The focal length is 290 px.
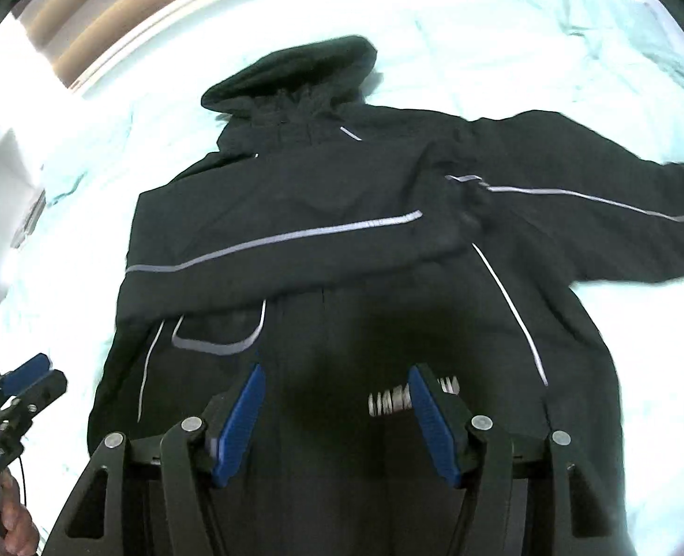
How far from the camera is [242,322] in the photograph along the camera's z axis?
26.2cm

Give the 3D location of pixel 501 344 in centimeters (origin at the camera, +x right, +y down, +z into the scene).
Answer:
(13.0, 5.2, 20.6)

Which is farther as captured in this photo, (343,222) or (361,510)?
(343,222)

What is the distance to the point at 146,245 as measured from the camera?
12.56 inches

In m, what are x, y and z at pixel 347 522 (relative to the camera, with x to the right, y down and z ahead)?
(0.005, 0.186, 0.163)

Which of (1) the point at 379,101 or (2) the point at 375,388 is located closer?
(2) the point at 375,388

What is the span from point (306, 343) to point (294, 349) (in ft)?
0.04

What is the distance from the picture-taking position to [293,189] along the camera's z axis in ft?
1.04

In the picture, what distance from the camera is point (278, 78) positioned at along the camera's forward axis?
38.8cm

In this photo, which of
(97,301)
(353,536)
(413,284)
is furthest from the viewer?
(97,301)

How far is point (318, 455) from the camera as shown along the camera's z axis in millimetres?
195

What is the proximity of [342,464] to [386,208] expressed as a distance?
236mm

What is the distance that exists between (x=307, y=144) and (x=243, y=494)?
1.280 ft

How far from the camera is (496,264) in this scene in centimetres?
23.6

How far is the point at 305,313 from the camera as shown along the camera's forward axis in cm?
25.4

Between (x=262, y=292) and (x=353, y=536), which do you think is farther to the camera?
(x=262, y=292)

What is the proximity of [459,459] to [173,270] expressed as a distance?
13.27 inches

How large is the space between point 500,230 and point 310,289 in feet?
0.62

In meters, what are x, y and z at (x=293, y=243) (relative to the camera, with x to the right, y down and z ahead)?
(-0.049, -0.035, 0.288)

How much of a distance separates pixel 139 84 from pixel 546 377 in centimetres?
103.3

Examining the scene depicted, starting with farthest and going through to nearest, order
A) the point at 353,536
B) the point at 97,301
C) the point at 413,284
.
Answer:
the point at 97,301 > the point at 413,284 > the point at 353,536

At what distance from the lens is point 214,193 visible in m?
0.34

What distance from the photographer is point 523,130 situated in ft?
0.90
